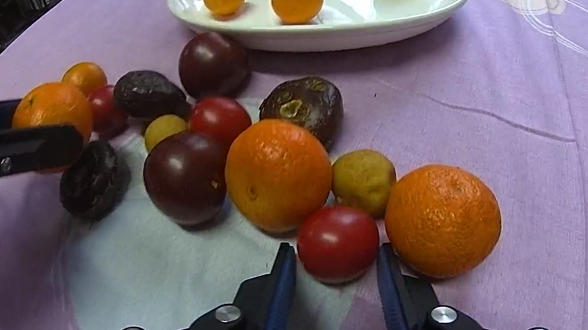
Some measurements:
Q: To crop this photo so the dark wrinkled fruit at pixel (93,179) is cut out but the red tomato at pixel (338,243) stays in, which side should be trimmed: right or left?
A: Left
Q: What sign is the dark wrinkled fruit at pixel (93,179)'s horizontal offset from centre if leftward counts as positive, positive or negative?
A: Positive
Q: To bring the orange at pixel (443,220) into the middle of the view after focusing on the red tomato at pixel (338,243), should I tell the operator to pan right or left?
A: Right
